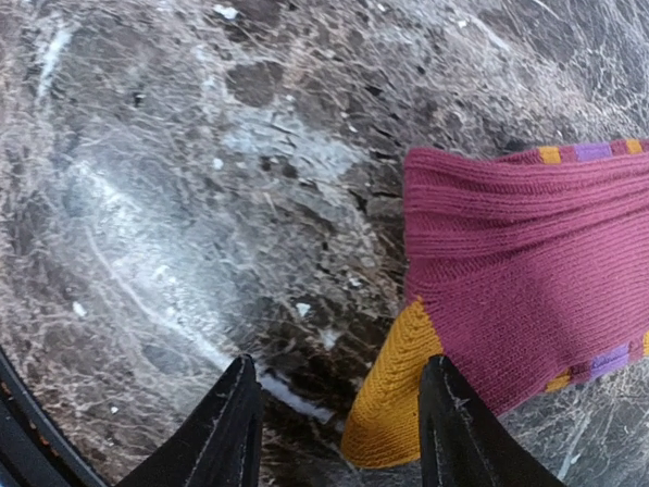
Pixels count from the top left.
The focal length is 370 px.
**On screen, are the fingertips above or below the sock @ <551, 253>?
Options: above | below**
below

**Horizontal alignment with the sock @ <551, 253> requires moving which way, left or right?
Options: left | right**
right

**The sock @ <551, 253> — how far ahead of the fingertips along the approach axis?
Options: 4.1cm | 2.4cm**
2.4cm

